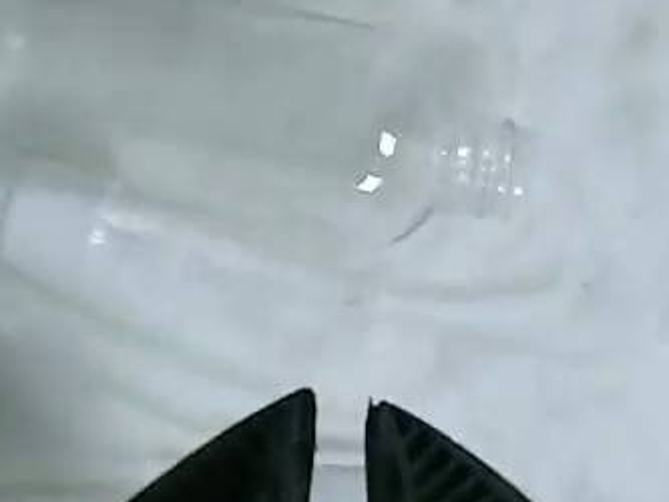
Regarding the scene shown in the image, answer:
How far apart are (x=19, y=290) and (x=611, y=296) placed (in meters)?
0.13

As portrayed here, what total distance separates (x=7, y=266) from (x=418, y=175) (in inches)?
3.71

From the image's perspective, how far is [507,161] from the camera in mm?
193

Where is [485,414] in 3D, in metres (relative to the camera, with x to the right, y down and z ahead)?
(0.036, 0.039, 0.213)

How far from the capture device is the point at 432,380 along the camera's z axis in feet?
0.69

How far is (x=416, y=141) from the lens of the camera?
19.3 cm

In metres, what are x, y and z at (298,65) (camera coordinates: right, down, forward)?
(-0.007, -0.037, 0.189)

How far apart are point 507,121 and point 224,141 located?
0.06 metres

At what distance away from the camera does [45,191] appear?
0.662 feet

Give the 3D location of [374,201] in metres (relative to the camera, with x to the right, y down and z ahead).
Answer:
(0.009, -0.011, 0.198)

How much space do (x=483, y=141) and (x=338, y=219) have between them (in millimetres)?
35

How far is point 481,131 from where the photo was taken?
0.627ft

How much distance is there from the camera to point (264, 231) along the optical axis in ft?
0.66

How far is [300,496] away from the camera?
4.92 inches

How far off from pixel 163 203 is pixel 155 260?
0.01 m

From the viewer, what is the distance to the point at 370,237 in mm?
201

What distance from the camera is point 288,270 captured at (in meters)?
0.20
